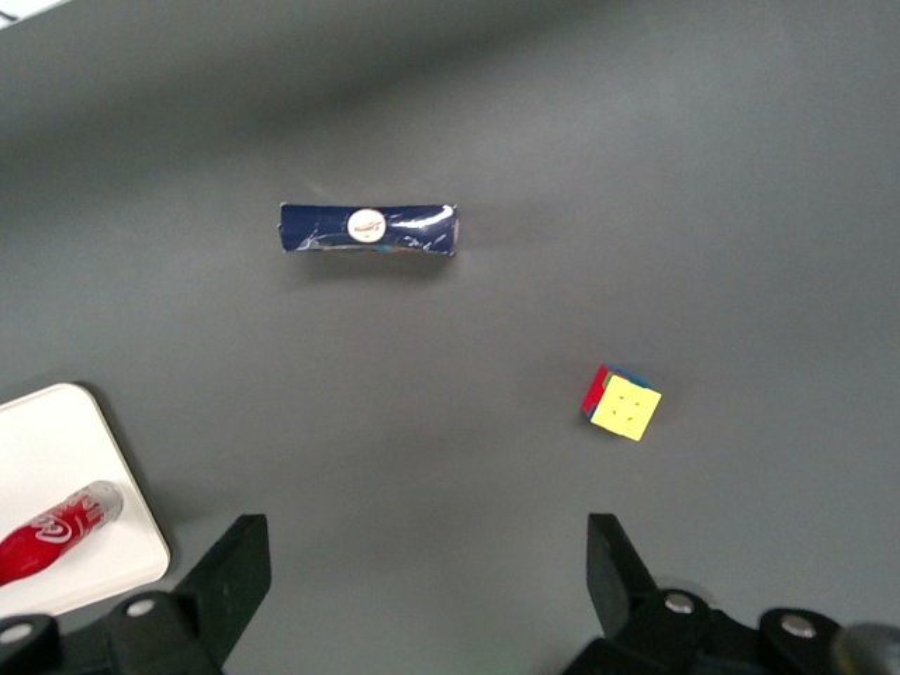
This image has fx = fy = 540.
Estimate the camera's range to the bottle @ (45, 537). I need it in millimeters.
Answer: 550 mm, roughly.
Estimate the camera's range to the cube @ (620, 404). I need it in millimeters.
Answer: 566 mm, roughly.
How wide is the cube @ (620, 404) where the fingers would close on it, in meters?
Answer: About 0.070 m, judging by the image.
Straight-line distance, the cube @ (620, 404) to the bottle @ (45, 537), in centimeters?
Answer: Looks like 60.8 cm.
